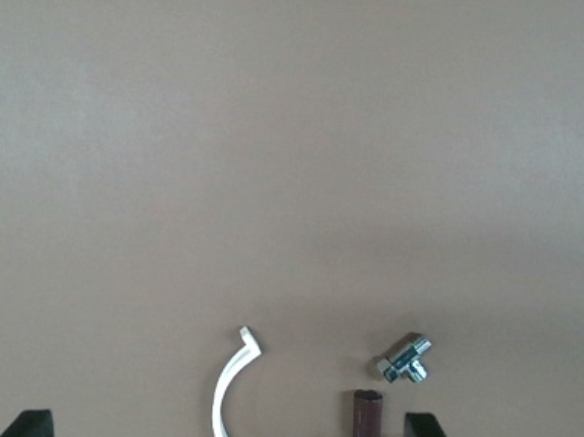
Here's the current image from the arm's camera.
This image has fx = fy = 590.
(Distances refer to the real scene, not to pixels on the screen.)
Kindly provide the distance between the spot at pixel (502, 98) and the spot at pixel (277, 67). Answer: approx. 23.2cm
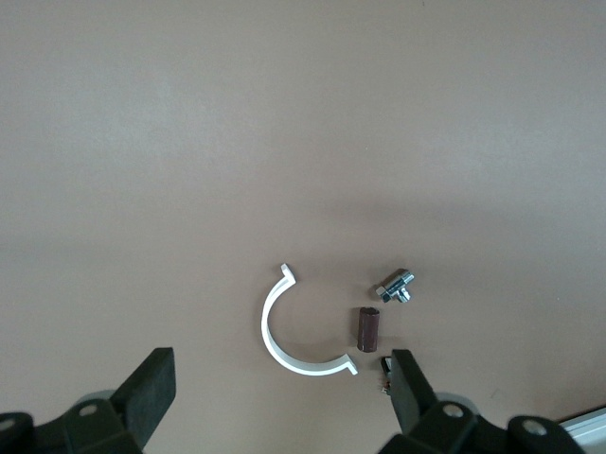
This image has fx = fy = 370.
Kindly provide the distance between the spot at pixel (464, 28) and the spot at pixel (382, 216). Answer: approx. 27.7cm
